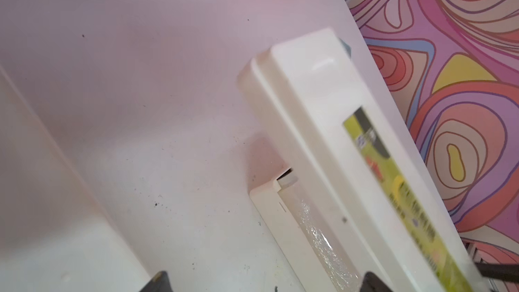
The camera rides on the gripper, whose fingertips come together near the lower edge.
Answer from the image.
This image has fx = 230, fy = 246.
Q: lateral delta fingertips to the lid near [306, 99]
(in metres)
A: Just about 0.025m right.
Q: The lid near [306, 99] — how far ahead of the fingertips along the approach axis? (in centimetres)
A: 6.6cm in the pointing direction.
